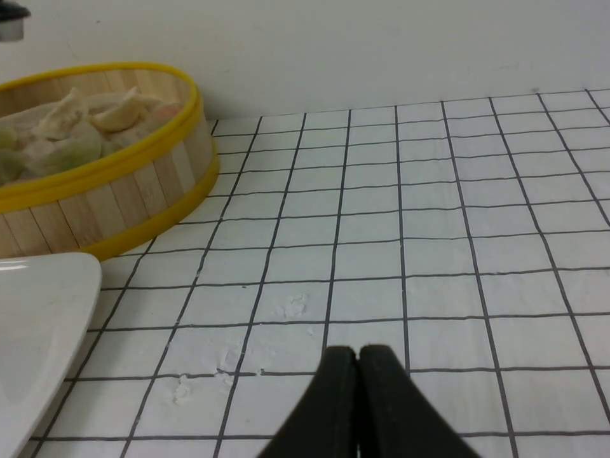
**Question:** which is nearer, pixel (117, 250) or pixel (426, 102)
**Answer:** Pixel (117, 250)

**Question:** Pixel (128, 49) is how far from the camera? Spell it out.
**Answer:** Fifty-eight centimetres

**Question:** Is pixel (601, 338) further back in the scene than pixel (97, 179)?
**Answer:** No

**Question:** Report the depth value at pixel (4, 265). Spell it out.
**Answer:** Forty centimetres

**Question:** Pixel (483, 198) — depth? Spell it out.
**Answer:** Forty centimetres

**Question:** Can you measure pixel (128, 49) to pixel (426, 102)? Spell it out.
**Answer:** Twenty-nine centimetres

